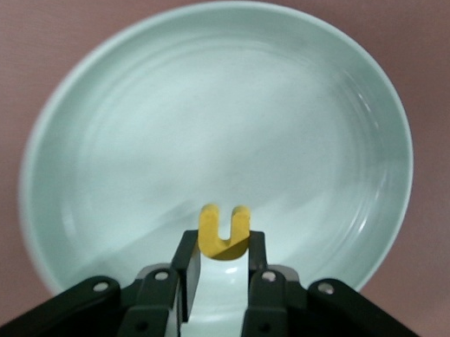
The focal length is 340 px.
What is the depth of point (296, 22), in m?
0.154
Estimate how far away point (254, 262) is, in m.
0.129
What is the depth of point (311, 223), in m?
0.207
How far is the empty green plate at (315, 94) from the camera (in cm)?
16.5
